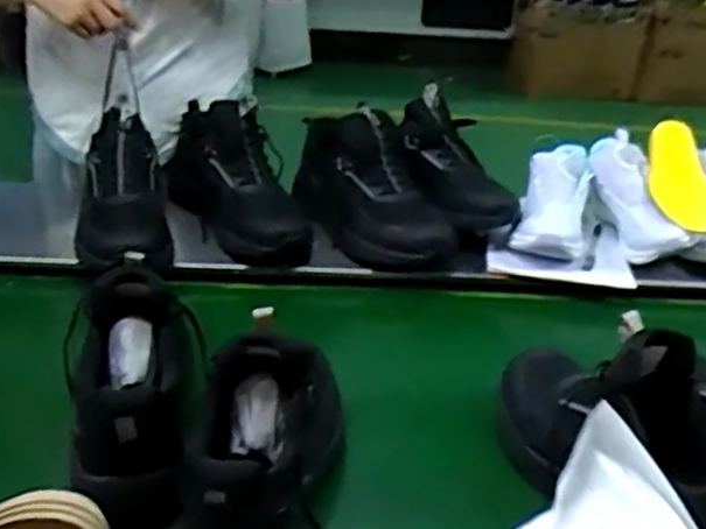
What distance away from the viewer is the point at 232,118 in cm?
109.6

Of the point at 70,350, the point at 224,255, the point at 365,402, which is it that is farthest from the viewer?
the point at 224,255

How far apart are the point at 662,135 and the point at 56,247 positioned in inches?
32.33

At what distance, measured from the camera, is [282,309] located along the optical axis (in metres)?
1.078

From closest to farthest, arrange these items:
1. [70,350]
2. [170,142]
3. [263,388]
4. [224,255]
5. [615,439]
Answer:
[615,439]
[263,388]
[70,350]
[224,255]
[170,142]

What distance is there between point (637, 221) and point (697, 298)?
0.131 metres

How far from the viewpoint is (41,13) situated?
104.2cm

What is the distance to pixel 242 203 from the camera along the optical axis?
3.617 ft

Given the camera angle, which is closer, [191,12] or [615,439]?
[615,439]

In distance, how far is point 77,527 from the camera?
439mm

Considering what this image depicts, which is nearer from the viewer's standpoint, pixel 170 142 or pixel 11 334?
pixel 11 334

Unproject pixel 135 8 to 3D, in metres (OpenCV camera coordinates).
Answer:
(-0.275, -0.325, 1.081)

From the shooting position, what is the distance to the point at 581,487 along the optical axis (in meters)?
0.292

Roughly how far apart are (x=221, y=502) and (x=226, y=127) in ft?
2.057

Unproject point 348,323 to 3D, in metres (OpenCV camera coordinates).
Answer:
(-0.006, 0.074, 1.085)

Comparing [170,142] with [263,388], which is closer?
[263,388]

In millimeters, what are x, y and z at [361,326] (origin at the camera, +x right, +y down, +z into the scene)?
(10, 78, 1082)

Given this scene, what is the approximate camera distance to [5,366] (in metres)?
1.042

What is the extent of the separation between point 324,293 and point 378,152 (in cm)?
19.5

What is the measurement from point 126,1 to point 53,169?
0.943ft

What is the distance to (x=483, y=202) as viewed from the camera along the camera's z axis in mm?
1155

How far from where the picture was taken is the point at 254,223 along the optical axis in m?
1.092

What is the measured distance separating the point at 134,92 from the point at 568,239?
1.979 feet
